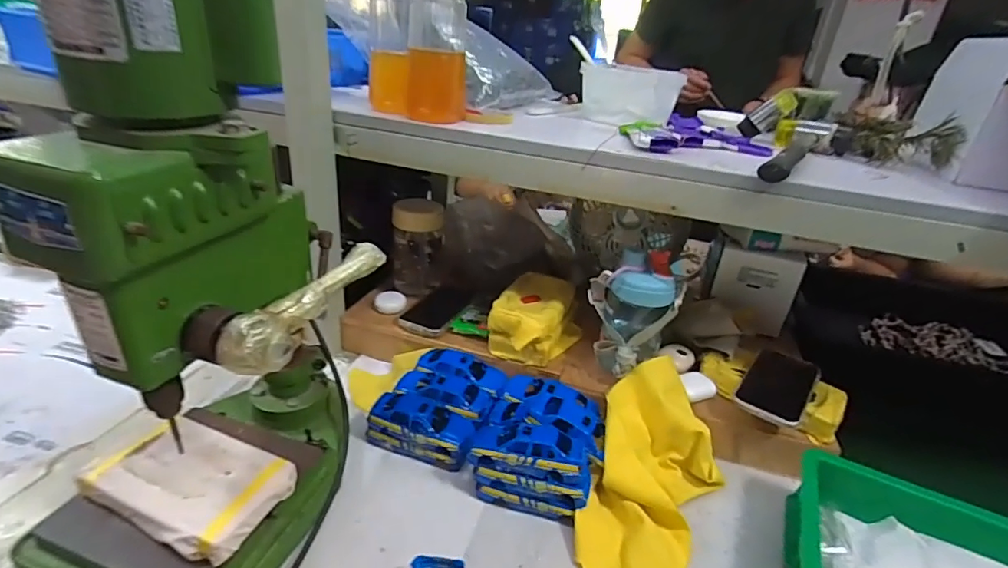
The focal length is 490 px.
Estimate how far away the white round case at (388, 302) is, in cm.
79.6
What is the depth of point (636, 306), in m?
0.631
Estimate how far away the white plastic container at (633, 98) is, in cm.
76.8
